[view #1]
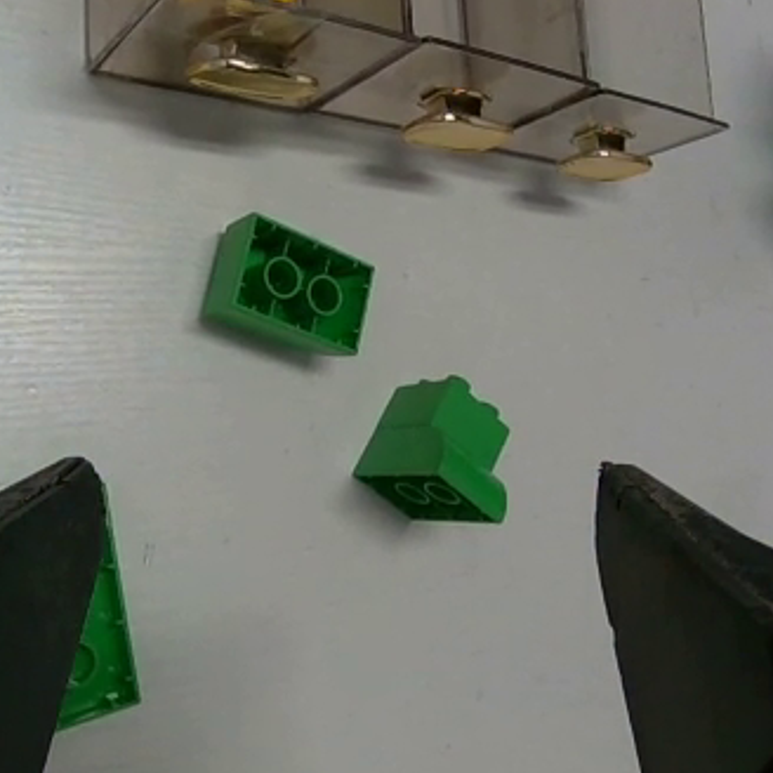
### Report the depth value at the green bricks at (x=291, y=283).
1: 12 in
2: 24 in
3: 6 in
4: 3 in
1

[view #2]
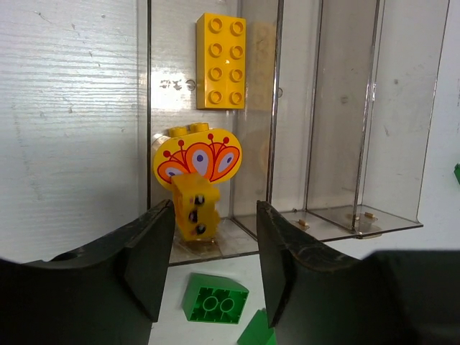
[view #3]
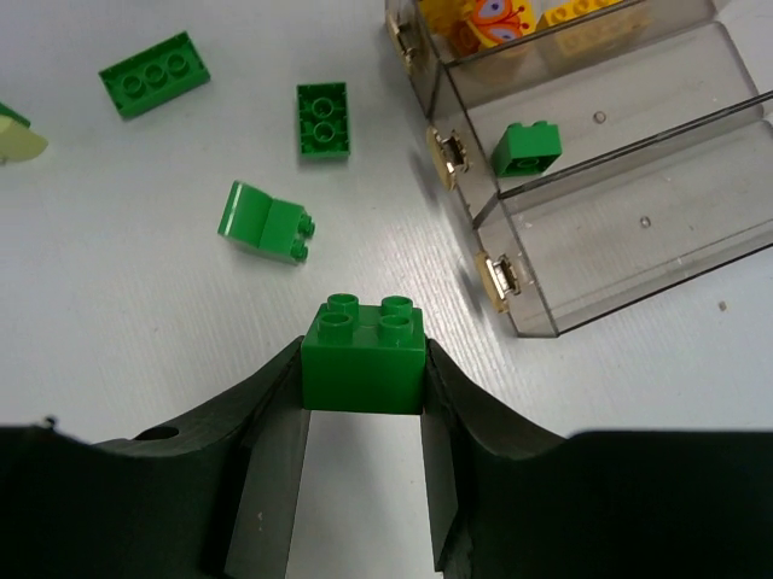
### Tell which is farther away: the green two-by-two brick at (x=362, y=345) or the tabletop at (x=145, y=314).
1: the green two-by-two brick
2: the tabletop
2

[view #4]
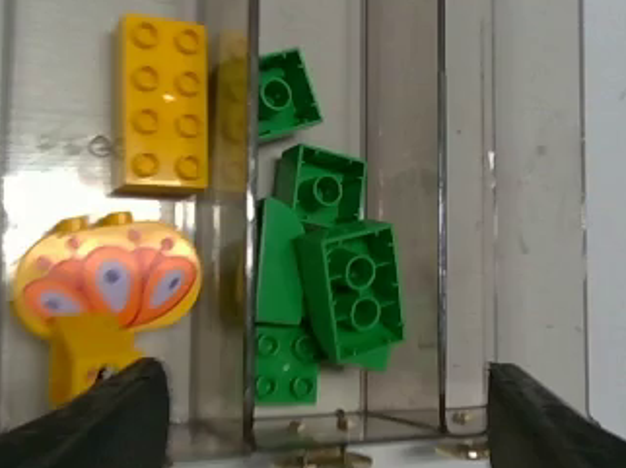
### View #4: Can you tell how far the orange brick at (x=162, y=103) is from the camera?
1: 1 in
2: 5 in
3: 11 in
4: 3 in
3

